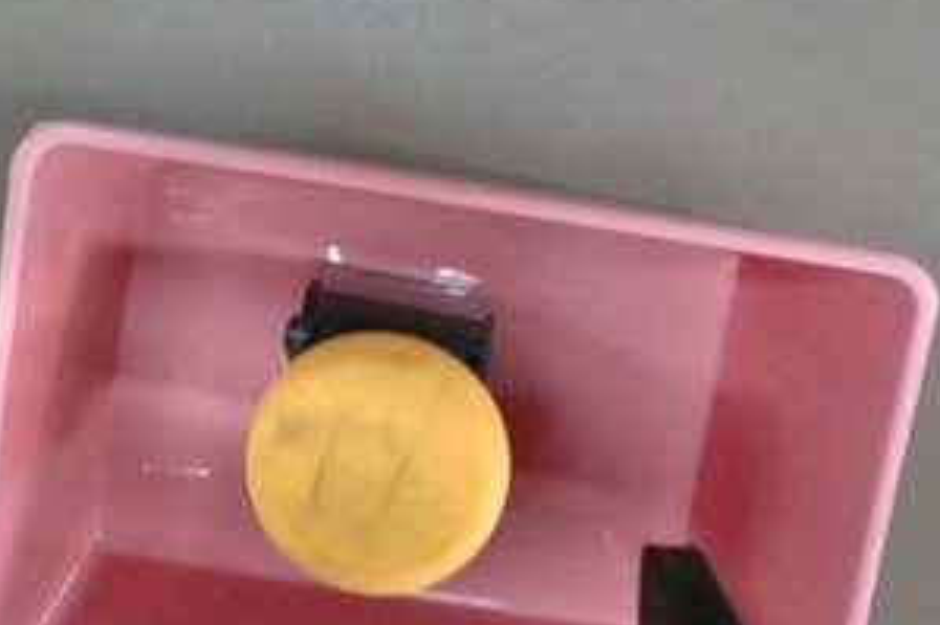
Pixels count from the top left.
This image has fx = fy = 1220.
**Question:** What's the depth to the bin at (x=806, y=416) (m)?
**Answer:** Maybe 0.222 m.

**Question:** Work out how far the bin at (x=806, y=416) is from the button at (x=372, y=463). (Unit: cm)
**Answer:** Approximately 9.2 cm.

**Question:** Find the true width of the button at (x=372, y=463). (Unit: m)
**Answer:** Best guess: 0.039 m.

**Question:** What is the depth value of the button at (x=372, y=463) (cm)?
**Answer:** The button at (x=372, y=463) sits about 17.6 cm away.

